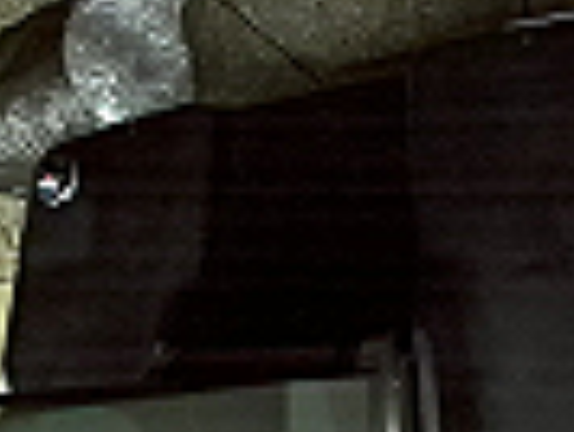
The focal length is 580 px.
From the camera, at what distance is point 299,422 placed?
274 mm

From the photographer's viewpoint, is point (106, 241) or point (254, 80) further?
point (254, 80)

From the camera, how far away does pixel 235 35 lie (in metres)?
0.897

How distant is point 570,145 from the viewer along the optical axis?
16.23 inches

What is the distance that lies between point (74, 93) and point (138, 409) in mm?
630

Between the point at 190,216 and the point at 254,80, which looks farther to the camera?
the point at 254,80

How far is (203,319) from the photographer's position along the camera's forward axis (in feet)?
1.668

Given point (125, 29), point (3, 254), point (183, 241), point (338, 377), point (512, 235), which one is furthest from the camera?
point (3, 254)

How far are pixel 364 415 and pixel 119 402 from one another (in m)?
0.190

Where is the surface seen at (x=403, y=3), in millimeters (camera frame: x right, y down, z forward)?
(157, -286, 792)

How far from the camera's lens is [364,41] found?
0.804 metres

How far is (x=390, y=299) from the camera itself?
0.432 m

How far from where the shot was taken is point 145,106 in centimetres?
73.0

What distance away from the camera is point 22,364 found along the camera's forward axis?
577mm

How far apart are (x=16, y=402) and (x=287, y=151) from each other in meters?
0.400

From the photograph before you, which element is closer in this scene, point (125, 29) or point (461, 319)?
point (461, 319)

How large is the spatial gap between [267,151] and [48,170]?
248mm

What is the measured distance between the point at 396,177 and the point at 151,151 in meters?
0.256

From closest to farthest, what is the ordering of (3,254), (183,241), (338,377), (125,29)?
(338,377) → (183,241) → (125,29) → (3,254)

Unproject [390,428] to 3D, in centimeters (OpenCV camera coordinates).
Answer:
(6.0, 12.5, 33.2)

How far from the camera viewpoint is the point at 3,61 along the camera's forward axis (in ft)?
2.591

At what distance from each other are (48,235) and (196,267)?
186mm

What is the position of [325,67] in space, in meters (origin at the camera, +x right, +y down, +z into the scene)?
(0.054, -0.206, 0.820)
